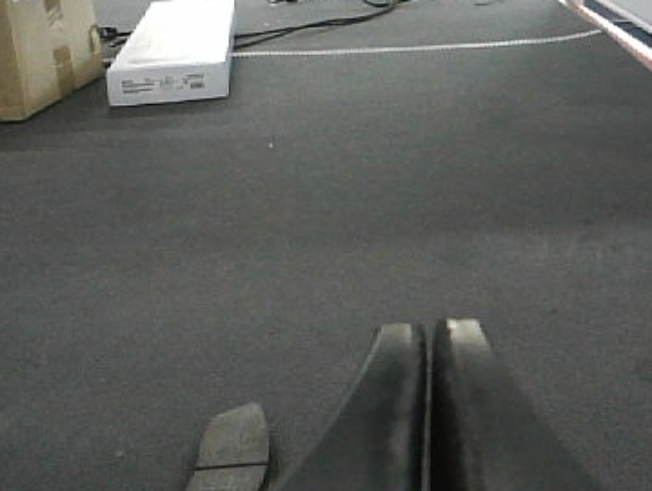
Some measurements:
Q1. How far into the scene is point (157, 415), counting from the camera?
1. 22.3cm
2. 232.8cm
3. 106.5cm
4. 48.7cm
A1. 4

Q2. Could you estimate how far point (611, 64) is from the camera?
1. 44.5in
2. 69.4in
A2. 1

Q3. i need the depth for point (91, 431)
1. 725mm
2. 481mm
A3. 2

